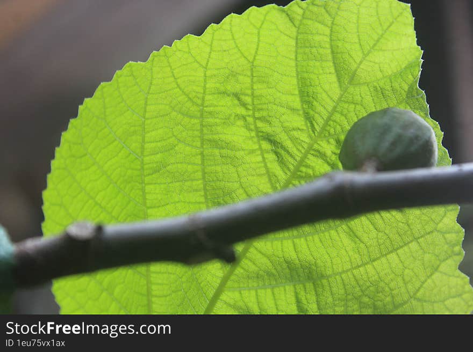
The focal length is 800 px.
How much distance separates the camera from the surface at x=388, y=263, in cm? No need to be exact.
About 25 cm.

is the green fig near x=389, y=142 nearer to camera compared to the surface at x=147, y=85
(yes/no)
Yes.

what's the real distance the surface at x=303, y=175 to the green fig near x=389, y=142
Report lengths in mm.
About 56 mm.

